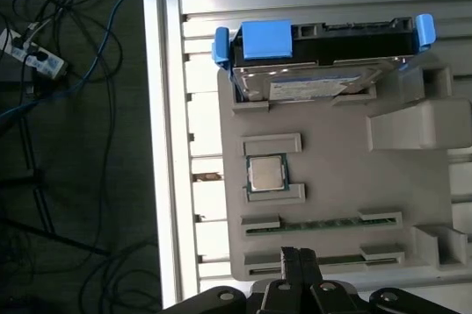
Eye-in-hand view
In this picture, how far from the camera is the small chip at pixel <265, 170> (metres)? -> 0.32 metres.
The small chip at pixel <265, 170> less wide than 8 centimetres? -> Yep.
